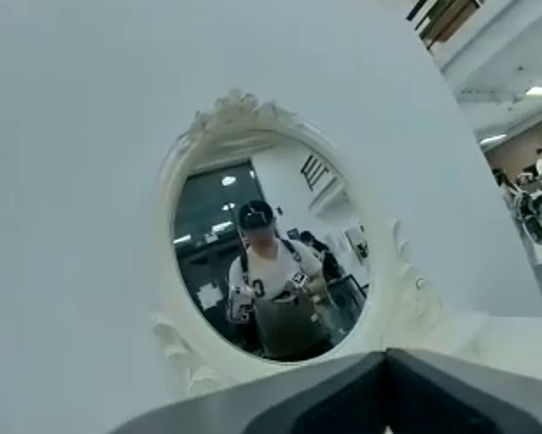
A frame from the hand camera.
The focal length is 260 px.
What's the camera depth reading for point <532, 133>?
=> Maybe 3.83 m.
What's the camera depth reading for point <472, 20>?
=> Maybe 1.83 m.
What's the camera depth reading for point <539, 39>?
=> Maybe 1.68 m.
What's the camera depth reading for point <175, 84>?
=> Maybe 0.67 m.
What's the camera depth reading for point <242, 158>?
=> Maybe 0.68 m.
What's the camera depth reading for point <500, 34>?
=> Maybe 1.64 m.
